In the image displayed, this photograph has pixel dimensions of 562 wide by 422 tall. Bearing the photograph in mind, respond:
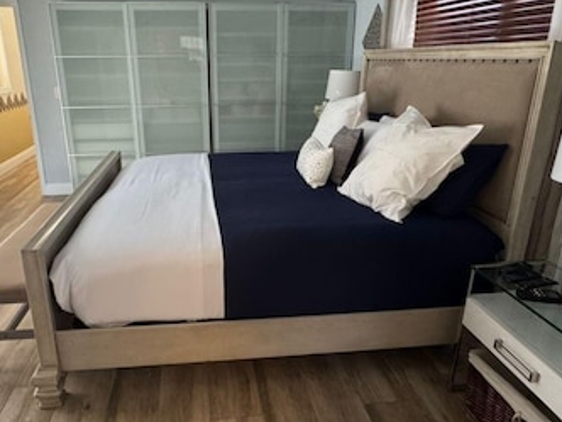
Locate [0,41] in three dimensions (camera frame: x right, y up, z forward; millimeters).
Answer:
(-3837, 2310, 5548)

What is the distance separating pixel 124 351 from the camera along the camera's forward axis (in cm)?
177

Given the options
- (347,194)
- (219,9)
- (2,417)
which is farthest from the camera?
(219,9)

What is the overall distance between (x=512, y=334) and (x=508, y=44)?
1.31 meters

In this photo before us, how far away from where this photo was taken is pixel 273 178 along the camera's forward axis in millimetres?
2607

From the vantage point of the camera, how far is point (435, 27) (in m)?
3.03

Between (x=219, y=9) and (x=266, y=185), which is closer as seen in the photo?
(x=266, y=185)

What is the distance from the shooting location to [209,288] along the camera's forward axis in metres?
1.75

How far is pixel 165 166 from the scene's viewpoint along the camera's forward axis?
2.84m

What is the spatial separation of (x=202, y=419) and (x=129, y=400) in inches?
13.4

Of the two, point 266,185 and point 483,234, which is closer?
point 483,234

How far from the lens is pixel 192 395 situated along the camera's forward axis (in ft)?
6.13

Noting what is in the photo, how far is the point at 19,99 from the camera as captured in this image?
5938 millimetres

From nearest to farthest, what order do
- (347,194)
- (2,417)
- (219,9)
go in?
1. (2,417)
2. (347,194)
3. (219,9)

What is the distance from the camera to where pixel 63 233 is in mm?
1823

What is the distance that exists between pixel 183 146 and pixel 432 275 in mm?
3333

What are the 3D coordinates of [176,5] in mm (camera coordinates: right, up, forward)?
(-1032, 1991, 4104)

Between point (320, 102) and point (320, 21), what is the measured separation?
2.66 ft

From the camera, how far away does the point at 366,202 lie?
2.13 m

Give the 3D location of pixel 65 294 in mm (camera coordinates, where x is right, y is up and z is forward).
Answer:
(-862, -327, 1647)

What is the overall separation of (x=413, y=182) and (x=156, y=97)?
10.6ft

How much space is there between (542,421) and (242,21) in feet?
13.2

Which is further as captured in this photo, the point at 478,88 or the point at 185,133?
the point at 185,133
